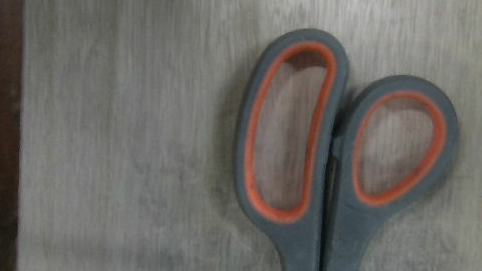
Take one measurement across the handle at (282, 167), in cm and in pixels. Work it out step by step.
Real span ≈ 3.2 cm
Edges: (235, 161), (324, 174)
Span in the image = √((324 - 235)² + (174 - 161)²) = 90 px
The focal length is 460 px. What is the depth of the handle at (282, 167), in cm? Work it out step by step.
Distance = focal length · real span / span in the image = 460 · 3.2 / 90 = 16.4 cm
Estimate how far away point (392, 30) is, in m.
0.166
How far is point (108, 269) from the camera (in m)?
0.181
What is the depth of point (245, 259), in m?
0.181
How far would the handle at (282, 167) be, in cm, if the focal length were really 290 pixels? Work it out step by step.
Distance = focal length · real span / span in the image = 290 · 3.2 / 90 = 10.3 cm
